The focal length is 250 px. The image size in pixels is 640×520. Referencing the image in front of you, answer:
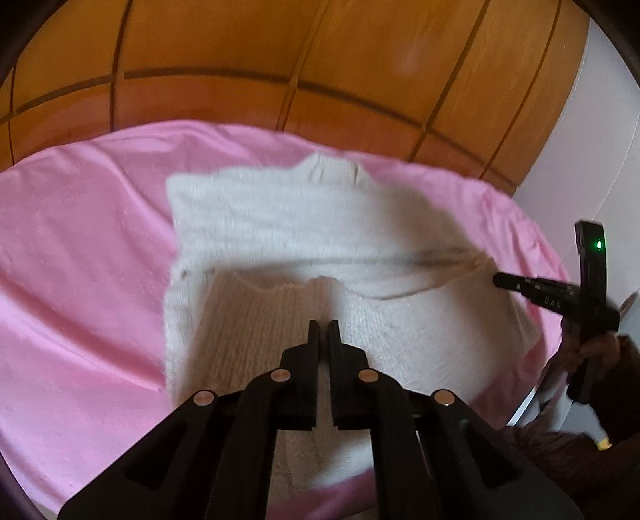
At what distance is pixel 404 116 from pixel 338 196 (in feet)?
1.385

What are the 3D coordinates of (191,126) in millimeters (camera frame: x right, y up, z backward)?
(-228, 251, -345)

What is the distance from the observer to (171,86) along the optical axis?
1.017 ft

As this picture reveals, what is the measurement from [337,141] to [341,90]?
130 millimetres

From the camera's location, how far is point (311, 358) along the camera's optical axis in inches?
3.45

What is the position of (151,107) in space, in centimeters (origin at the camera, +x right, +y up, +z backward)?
(-33.2, 31.4, -32.4)

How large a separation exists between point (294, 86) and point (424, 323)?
1.596ft

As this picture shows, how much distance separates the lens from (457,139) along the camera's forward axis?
1.973 ft

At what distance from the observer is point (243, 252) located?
197mm

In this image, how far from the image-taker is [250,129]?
0.427 metres

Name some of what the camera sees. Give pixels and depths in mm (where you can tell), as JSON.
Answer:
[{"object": "cream knitted sweater", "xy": [280, 228], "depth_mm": 220}, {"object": "wooden panelled wardrobe", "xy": [321, 59], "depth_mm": 363}, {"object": "dark sleeve", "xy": [615, 399]}, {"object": "ribbed hem", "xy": [256, 316]}, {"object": "pink cloth", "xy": [81, 260]}]

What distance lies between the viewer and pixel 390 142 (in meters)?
0.569

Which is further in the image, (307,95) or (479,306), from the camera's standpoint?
(307,95)

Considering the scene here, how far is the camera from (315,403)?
6.6 centimetres

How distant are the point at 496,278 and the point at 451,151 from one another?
1.908 feet

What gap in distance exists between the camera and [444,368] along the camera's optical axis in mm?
156

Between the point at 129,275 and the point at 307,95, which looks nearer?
the point at 129,275
